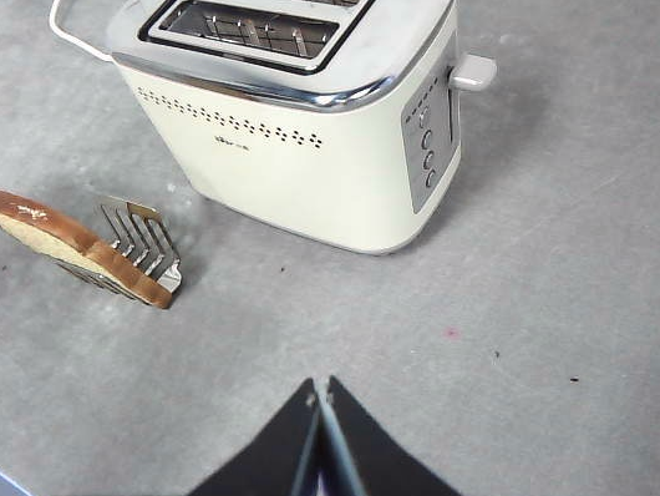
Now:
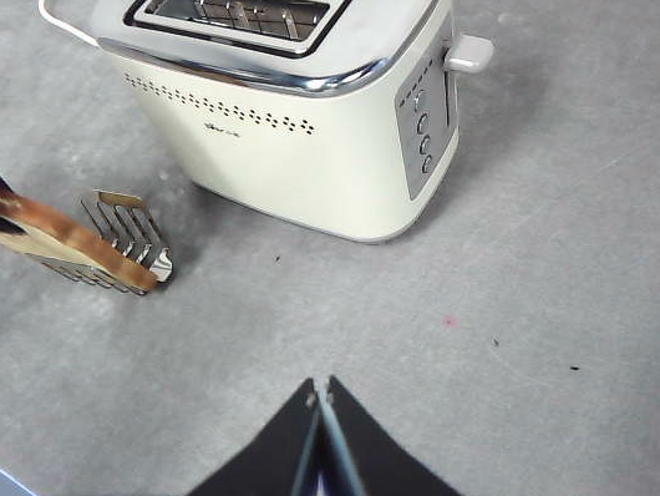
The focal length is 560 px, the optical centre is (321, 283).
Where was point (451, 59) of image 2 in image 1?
[455, 77]
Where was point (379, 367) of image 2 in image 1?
[382, 376]
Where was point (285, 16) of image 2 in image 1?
[295, 35]
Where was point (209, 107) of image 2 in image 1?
[220, 121]
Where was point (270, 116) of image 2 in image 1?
[280, 130]
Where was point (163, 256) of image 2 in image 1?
[174, 266]
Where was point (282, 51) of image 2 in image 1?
[292, 68]
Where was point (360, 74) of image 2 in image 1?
[368, 90]
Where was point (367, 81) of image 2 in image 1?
[375, 98]
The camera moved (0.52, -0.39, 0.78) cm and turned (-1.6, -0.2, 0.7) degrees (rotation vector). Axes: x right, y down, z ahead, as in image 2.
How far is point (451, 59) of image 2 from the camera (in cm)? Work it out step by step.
Match in image 1: (455, 77)
Lens distortion: small
With the camera's turn undone = (455, 77) rotated by (1.6, 0.2, -0.7) degrees = (456, 57)
Shift in x = 456 − 451 = 5 px, too small to triangulate
Estimated depth ≈ 36.3 cm
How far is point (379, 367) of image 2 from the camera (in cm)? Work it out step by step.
Match in image 1: (382, 376)
Lens distortion: small
With the camera's turn undone = (382, 376) rotated by (1.6, 0.2, -0.7) degrees = (385, 359)
Shift in y = 359 − 367 = -8 px, too small to triangulate
Estimated depth ≈ 41.4 cm
